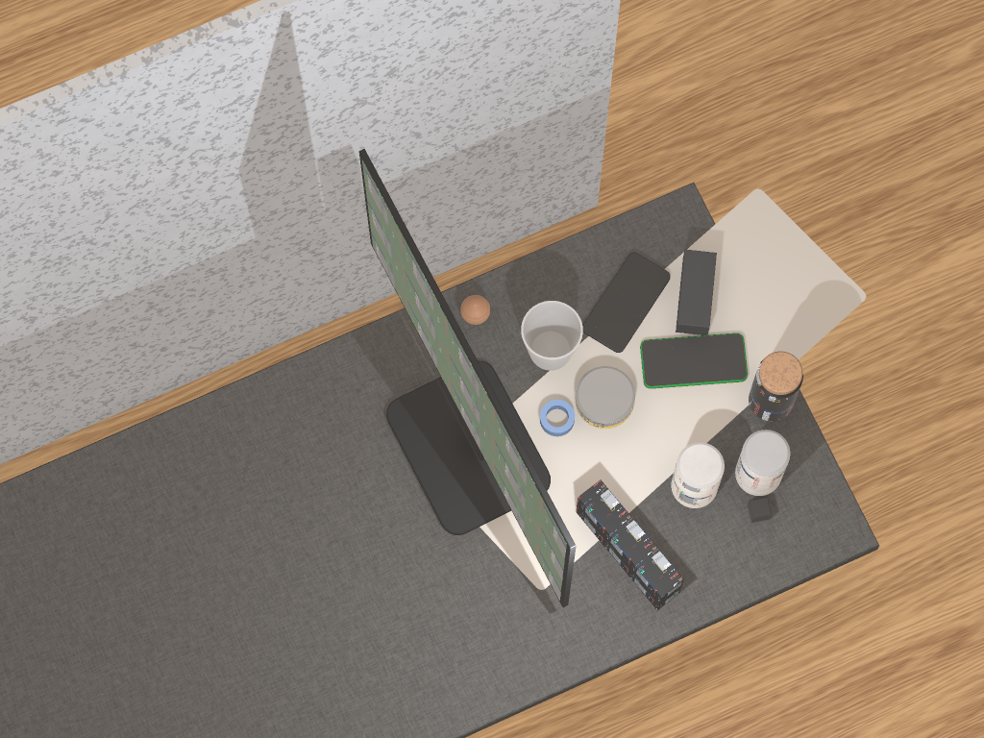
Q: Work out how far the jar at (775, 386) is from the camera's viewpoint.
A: About 3.74 m.
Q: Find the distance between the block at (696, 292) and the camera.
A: The block at (696, 292) sits about 3.89 m away.
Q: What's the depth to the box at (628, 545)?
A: The box at (628, 545) sits about 3.74 m away.
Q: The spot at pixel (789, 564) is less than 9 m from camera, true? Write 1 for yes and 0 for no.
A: 1
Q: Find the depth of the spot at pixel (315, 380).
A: 3.90 m or so.
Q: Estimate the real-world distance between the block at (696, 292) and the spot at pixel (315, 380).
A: It's about 0.56 m.
